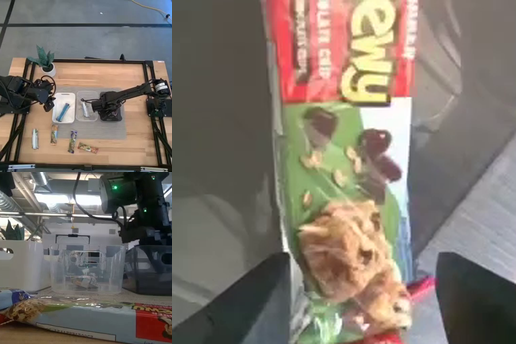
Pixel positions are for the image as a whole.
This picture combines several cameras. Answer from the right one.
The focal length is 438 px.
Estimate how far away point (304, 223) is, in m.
0.092
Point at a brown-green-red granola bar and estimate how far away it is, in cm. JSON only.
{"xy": [341, 159], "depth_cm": 8.9}
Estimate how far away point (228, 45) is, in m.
0.111
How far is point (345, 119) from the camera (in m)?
0.087
